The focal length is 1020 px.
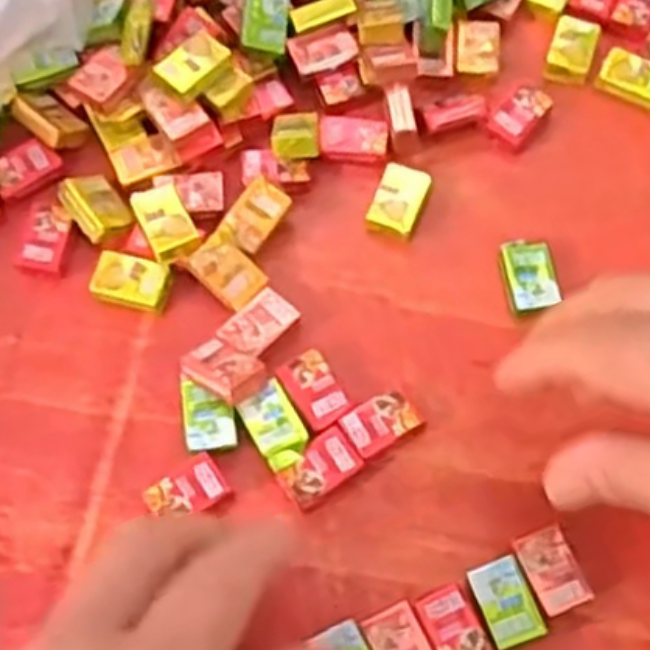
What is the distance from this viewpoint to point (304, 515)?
0.332 metres

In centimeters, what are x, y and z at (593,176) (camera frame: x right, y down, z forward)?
(10.1, -5.6, 38.6)

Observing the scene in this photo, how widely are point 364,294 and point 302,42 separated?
102 millimetres

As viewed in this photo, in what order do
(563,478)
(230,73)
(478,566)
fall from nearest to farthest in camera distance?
1. (563,478)
2. (478,566)
3. (230,73)

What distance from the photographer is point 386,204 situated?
370mm

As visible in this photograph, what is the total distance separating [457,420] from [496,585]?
0.188 feet

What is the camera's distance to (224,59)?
36.8 centimetres

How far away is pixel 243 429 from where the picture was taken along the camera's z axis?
1.106 ft

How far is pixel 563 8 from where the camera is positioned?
41.0 cm

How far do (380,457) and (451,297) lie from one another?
2.58 inches

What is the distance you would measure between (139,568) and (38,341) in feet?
0.407

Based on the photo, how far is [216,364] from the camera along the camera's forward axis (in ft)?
1.105

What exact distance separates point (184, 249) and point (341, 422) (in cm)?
8.3

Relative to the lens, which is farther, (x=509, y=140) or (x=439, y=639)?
(x=509, y=140)

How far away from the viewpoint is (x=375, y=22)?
0.383 m

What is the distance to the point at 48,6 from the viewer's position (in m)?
0.334

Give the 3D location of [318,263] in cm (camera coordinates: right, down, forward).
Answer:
(-0.3, -2.2, 37.0)

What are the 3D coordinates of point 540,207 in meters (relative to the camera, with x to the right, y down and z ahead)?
(0.081, -0.044, 0.382)

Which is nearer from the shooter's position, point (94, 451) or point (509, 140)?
point (94, 451)

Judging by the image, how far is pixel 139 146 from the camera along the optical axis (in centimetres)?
38.0

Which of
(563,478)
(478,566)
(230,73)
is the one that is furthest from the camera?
(230,73)

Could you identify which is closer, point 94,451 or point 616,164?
point 94,451

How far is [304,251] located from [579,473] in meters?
0.133
